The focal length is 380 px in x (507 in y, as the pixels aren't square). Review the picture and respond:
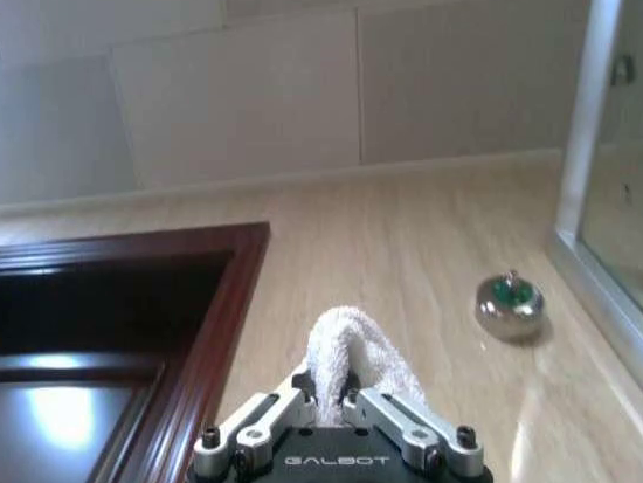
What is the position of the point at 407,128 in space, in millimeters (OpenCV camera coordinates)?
(206, -205, 944)

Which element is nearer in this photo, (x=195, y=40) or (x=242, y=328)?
(x=242, y=328)

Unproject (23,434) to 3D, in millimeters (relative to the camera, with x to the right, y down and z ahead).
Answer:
(-518, 252, 632)

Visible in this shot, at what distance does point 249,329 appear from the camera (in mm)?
601

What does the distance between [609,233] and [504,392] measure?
0.261 meters

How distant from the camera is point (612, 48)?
532mm

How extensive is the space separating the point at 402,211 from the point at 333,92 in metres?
0.279

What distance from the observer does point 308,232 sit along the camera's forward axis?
81.3 centimetres

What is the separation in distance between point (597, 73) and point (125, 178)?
1046 mm

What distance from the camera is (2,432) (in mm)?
639

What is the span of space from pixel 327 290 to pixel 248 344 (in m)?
0.155

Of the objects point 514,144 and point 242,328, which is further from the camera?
point 514,144

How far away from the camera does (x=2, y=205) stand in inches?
43.31

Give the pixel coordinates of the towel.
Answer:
(350, 339)

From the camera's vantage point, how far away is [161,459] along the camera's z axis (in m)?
0.426

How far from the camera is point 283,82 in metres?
0.929

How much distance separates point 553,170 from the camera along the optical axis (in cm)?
88.7

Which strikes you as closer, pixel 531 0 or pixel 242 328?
pixel 242 328
